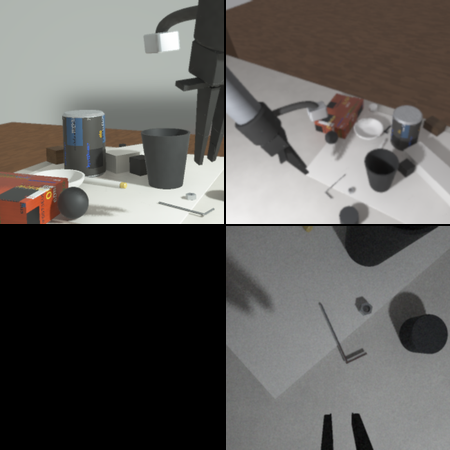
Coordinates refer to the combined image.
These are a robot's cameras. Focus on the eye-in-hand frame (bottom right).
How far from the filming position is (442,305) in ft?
0.757

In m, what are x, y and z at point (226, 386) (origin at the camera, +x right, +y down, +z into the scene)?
(-0.116, 0.050, 0.188)

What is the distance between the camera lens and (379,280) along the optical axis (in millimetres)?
215

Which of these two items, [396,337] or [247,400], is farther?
[396,337]

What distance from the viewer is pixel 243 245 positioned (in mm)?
191

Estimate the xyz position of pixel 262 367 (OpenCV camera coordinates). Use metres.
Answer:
(-0.080, 0.032, 0.192)

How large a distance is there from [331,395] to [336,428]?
0.037 meters

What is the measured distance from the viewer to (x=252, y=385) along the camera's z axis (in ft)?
0.630

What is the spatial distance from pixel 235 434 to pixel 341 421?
4.45 inches

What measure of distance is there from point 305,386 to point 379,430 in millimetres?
100

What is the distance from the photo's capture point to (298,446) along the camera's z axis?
0.199m

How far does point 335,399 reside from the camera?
0.207 metres

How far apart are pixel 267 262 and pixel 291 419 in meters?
0.171

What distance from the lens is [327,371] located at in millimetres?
206

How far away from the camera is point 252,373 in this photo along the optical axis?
0.190 m
